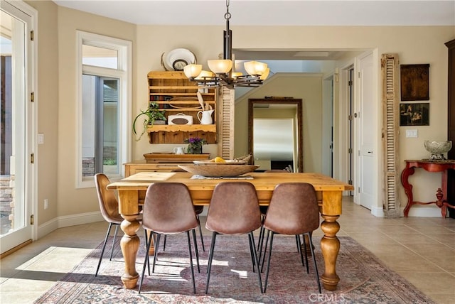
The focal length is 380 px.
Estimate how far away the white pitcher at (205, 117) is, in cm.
530.5
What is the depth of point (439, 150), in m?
5.215
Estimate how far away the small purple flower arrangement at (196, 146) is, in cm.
523.8
